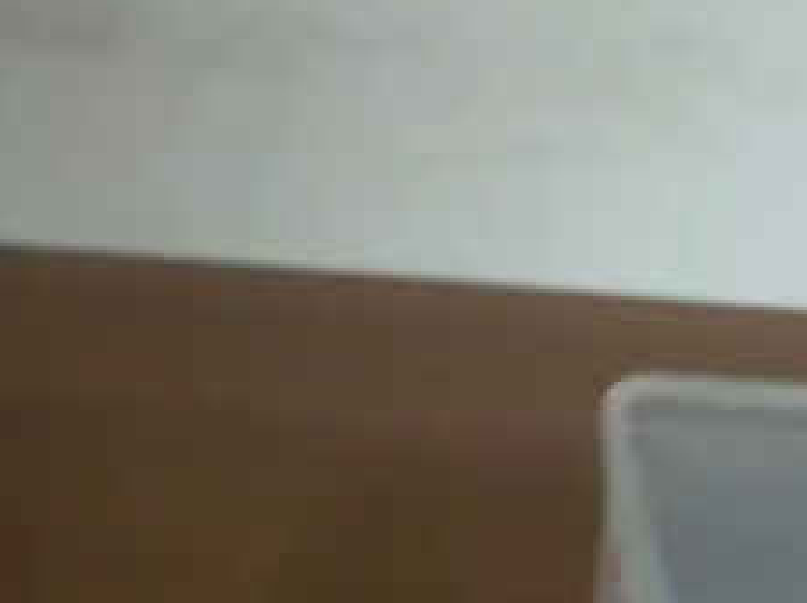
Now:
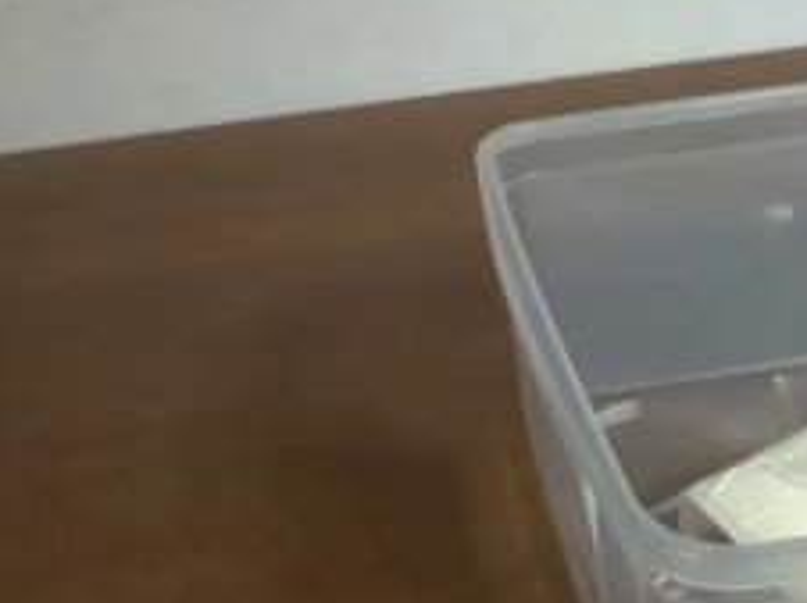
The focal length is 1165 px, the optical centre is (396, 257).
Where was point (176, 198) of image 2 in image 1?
[288, 340]
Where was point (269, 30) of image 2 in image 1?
[405, 198]
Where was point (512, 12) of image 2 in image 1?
[636, 230]
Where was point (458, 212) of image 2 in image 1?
[554, 418]
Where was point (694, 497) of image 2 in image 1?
out of view
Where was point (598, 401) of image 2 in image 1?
out of view
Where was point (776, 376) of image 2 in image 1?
out of view
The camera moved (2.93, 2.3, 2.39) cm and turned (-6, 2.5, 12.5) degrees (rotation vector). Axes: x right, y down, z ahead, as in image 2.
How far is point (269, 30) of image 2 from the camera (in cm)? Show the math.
In image 1: (405, 198)
Lens distortion: small
Corrected for the turn = (405, 198) rotated by (6, -2.5, -12.5) degrees = (328, 80)
Shift in x = 328 − 269 = 59 px
Pixels from centre = 328 − 396 = -68 px
Depth = (focal length × move right − pixels from centre × move ahead) / shift = (1165 × 2.93 − (-68) × 2.39) / 59 = (3413.45 − (-162.52)) / 59 = 3575.97 / 59 = 60.6 cm
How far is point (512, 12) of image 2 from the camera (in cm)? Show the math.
In image 1: (636, 230)
Lens distortion: small
Corrected for the turn = (636, 230) rotated by (6, -2.5, -12.5) degrees = (561, 63)
Shift in y = 63 − 12 = 51 px
Pixels from centre = 63 − 257 = -194 px
Depth = (focal length × move down − pixels from centre × move ahead) / shift = (1165 × 2.3 − (-194) × 2.39) / 51 = (2679.5 − (-463.66)) / 51 = 3143.16 / 51 = 61.6 cm
